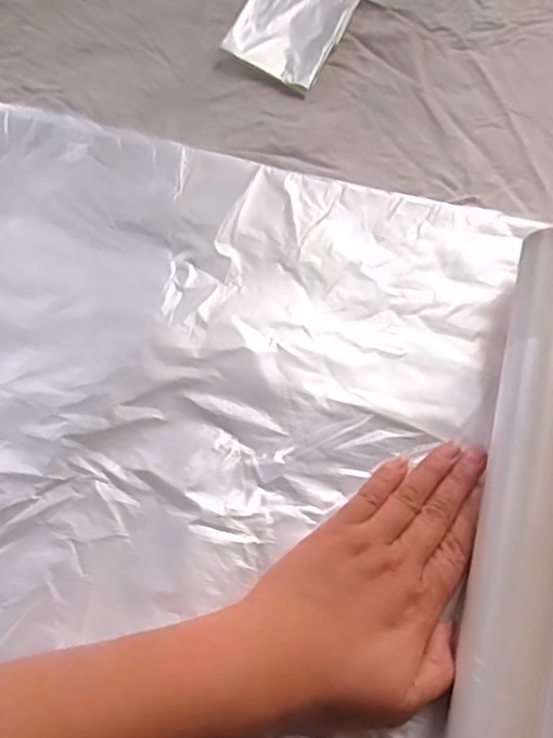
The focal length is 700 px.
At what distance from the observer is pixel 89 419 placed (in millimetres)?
362

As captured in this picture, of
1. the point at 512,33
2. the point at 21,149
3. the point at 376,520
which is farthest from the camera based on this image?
the point at 512,33

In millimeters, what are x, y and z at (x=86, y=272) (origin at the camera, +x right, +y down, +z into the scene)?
(-107, -54, 395)

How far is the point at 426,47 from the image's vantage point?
0.477 meters

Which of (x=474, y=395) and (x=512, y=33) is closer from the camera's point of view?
(x=474, y=395)

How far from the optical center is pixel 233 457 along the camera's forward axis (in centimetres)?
35.6

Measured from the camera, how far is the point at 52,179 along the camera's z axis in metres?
0.415

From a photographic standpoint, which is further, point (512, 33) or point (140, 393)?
point (512, 33)

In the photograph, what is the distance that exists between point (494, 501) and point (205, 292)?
0.187 m

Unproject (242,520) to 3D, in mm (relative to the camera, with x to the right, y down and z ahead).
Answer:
(-17, 77, 351)

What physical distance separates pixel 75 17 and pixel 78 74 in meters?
0.044

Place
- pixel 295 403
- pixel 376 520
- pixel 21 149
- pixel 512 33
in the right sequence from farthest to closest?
pixel 512 33, pixel 21 149, pixel 295 403, pixel 376 520

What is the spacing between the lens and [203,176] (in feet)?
1.364

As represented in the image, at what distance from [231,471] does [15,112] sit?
26.0 centimetres

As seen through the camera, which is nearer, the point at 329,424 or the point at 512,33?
the point at 329,424

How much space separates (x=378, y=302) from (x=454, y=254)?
0.055 meters

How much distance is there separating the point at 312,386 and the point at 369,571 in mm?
103

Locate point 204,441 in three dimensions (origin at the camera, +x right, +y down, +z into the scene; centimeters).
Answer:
(-3.7, 3.8, 36.1)

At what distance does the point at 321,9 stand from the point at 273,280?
0.687 feet

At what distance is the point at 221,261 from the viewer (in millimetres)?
400

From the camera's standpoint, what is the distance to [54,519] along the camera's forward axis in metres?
0.343

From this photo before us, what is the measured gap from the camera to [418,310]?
1.301 ft

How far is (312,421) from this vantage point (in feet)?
1.211
